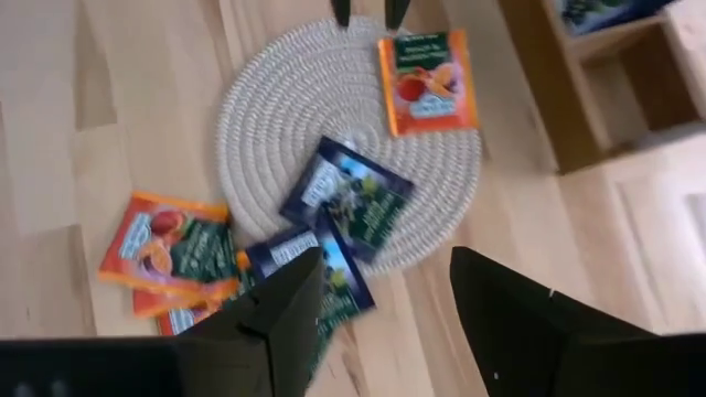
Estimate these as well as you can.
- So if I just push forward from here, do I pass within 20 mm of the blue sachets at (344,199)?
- no
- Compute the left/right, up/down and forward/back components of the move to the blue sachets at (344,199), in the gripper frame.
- left by 20 mm, down by 33 mm, forward by 140 mm
